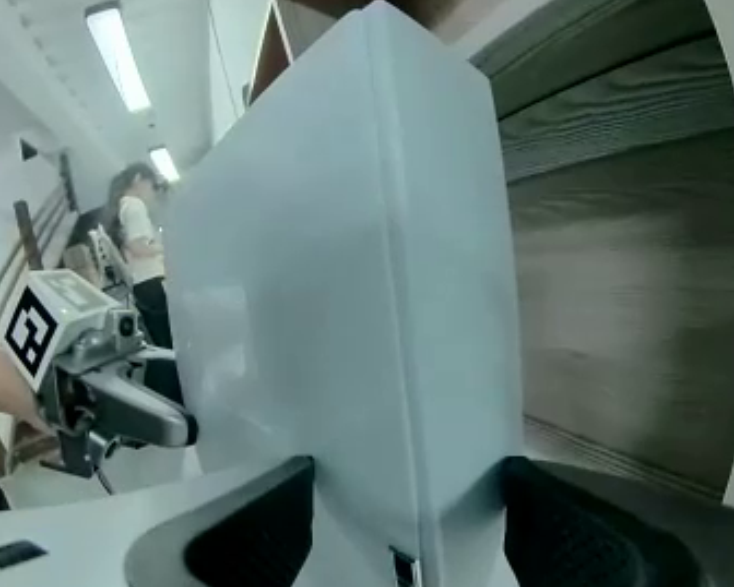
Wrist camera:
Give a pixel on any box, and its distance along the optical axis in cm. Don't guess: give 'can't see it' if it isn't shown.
x=354, y=330, 9.4 cm
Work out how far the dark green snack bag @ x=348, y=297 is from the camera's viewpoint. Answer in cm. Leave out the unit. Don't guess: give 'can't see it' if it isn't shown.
can't see it
